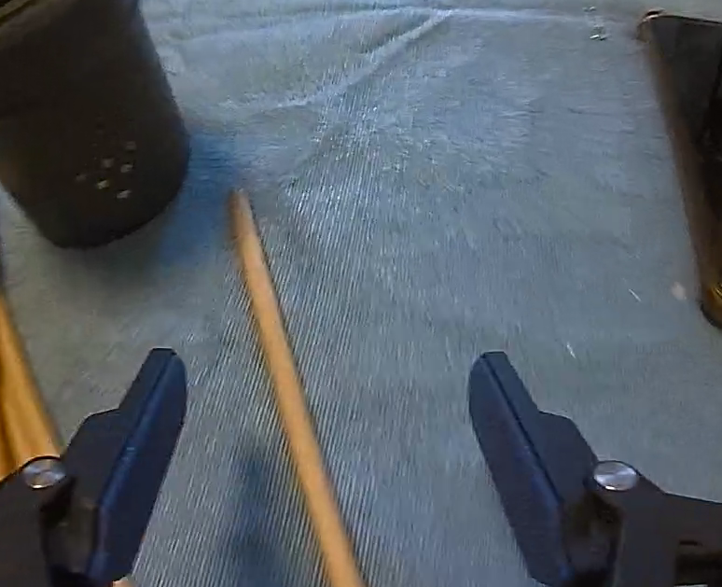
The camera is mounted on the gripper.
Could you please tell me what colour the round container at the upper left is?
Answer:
Black or very dark grey
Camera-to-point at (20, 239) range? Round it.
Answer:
20cm
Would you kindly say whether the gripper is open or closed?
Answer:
It is open
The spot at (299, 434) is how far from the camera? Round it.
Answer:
15cm
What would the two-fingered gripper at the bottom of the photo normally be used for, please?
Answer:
It is normally used for grasping and holding objects.
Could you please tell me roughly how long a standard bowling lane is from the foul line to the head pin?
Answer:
A standard bowling lane is about 18.3 metres (60 feet) from the foul line to the head pin.
